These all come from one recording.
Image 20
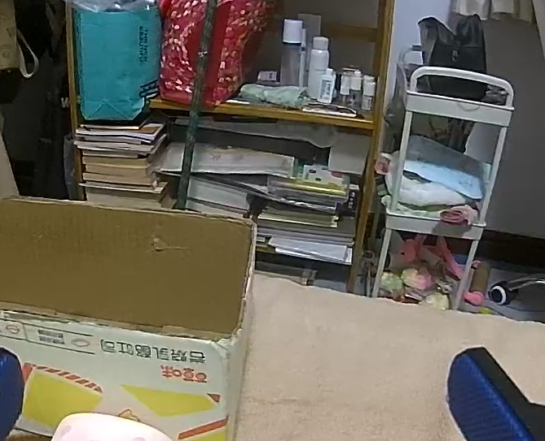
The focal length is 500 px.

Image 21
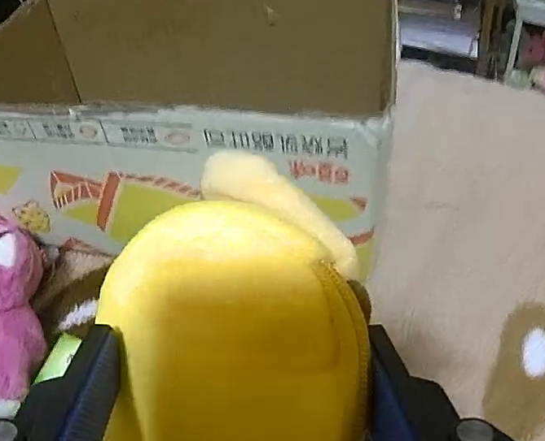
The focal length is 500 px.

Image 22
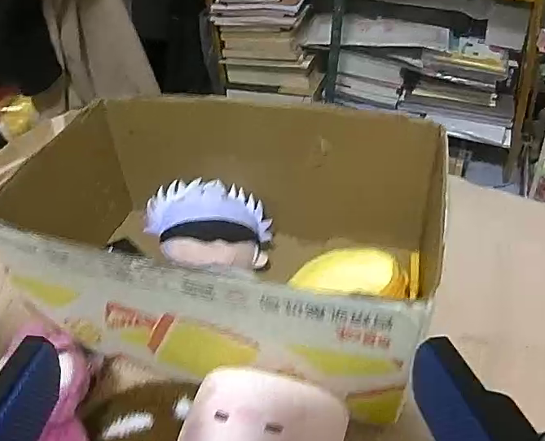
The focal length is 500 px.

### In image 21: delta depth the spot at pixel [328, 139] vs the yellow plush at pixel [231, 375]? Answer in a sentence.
Compared with the yellow plush at pixel [231, 375], the spot at pixel [328, 139] is farther from the lens by 0.083 metres.

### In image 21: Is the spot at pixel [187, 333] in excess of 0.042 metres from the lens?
Yes.

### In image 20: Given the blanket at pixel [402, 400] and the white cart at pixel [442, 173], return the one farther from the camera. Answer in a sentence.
Measured from the camera, the farther of the blanket at pixel [402, 400] and the white cart at pixel [442, 173] is the white cart.

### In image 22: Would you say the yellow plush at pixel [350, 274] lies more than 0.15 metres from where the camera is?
Yes.

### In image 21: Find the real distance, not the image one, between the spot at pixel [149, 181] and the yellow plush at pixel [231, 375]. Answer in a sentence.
Measured point to point, the spot at pixel [149, 181] and the yellow plush at pixel [231, 375] are 0.142 metres apart.

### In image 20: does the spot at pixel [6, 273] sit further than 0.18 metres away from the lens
Yes.

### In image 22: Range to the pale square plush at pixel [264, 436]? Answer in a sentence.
The pale square plush at pixel [264, 436] has a depth from the camera of 0.216 metres.

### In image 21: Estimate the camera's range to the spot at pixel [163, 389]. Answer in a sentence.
The depth of the spot at pixel [163, 389] is 0.103 metres.

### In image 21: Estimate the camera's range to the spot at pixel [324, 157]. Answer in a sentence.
The distance between the camera and the spot at pixel [324, 157] comes out to 0.192 metres.

